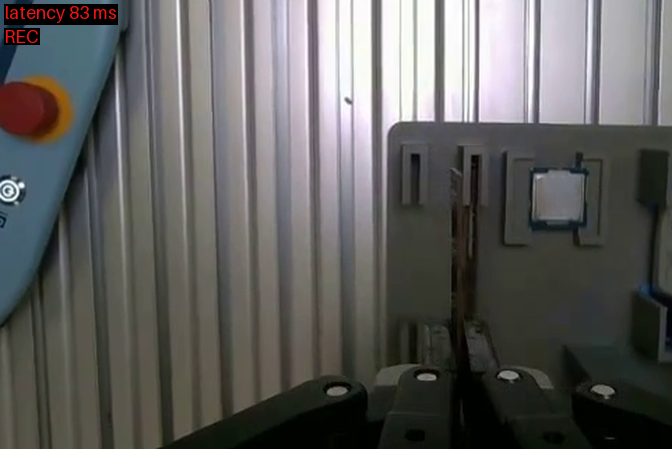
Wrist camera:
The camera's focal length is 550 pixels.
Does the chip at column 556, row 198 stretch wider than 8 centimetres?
No.

